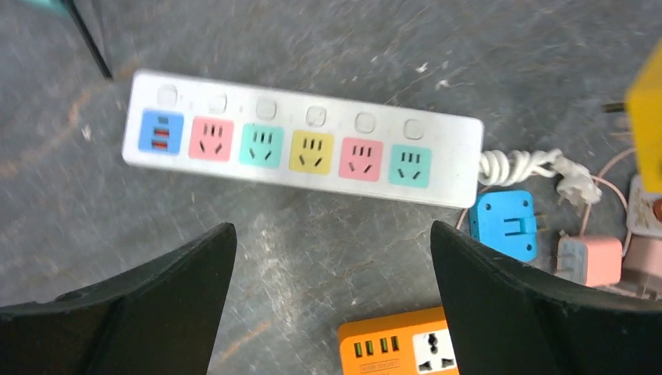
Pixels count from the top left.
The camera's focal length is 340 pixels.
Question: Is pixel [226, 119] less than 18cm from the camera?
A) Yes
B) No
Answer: B)

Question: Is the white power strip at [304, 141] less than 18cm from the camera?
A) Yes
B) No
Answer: B)

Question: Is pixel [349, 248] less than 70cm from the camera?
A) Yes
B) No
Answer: A)

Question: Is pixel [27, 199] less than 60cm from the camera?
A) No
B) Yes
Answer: B)

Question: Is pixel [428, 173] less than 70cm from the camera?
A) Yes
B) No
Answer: A)

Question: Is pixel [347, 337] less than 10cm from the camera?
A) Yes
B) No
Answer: B)

